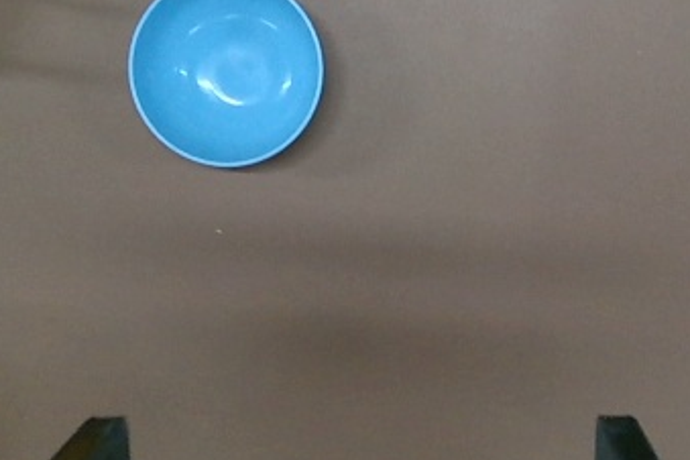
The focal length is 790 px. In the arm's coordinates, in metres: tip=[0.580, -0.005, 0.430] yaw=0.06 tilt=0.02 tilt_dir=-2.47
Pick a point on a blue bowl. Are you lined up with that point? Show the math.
Blue bowl: pixel (226, 55)
Where the gripper would land: (413, 159)
Gap right in the image ≈ -0.135 m
Gap up in the image ≈ 0.080 m
Image right, in the arm's axes = (cos(yaw), sin(yaw)) = (cos(0.06), sin(0.06)) = (0.998, 0.060)
Image up, in the arm's axes = (-sin(yaw), cos(yaw)) = (-0.060, 0.998)
Move = gap right · image right + gap up · image up = -0.135 · (0.998, 0.060) + 0.080 · (-0.060, 0.998) = (-0.140, 0.072) m
Target = tip + move = (0.580, -0.005) + (-0.140, 0.072) = (0.440, 0.067) m
Distance to move = √((-0.140)² + 0.072²) = 0.157 m
Lined up (within 0.02 m)? 0.157 ≥ 0.02, so no
